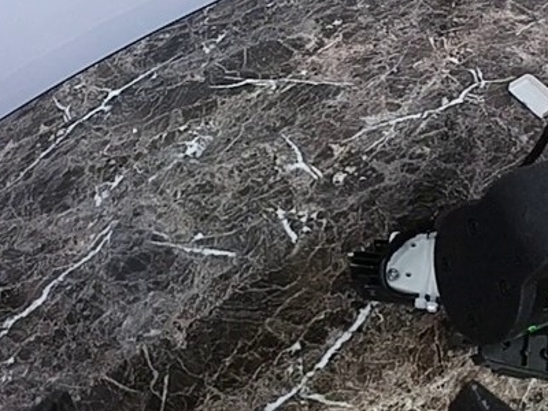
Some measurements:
Of the spot at pixel (437, 163) and the spot at pixel (370, 374), which lies nearer to the camera? spot at pixel (370, 374)
What's the camera's distance to the spot at pixel (317, 313)? Report lengths in mm. 378
How far back from the lens is the spot at pixel (185, 195)? Report lengths in mm. 463
Depth-wise, the spot at pixel (234, 56) or the spot at pixel (48, 377): which comes first? spot at pixel (48, 377)
camera to the spot at pixel (329, 218) distance pls
Report lengths in mm. 426
